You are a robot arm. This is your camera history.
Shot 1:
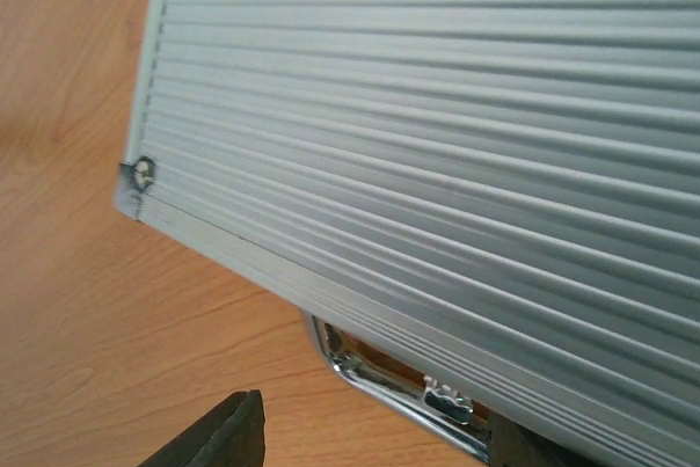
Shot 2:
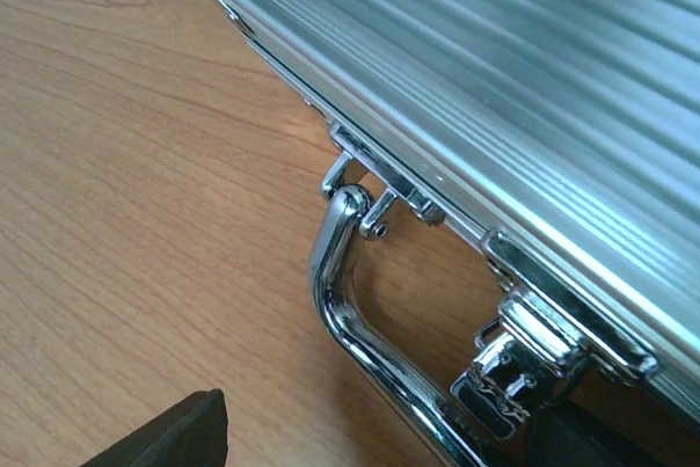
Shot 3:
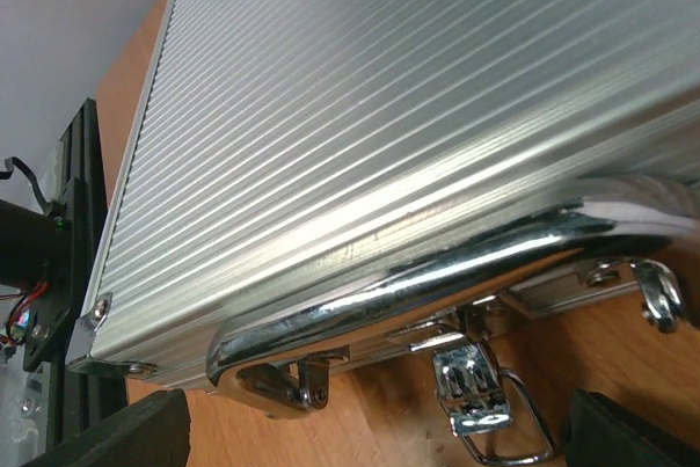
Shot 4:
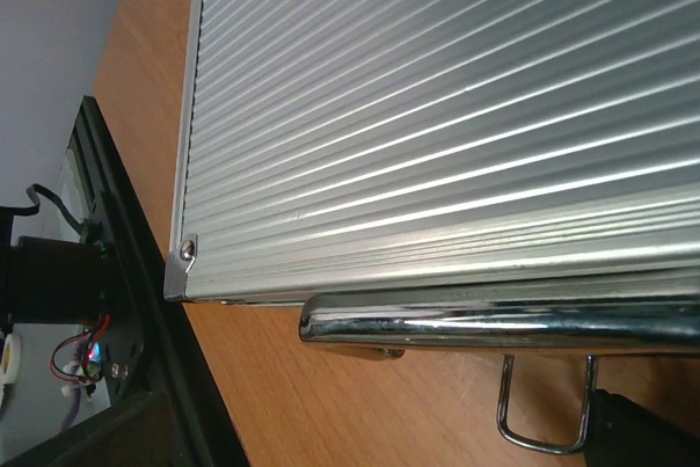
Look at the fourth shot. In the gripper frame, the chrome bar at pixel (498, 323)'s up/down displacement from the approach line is 1.3in up.
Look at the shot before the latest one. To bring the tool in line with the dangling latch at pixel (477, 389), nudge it right.
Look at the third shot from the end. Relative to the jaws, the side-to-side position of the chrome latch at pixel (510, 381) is 0.9in right.
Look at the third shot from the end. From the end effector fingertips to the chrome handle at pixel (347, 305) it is 1.2in.
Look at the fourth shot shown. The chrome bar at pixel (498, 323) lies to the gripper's right.
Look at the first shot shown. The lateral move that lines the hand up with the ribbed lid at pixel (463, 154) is 0.5in right.
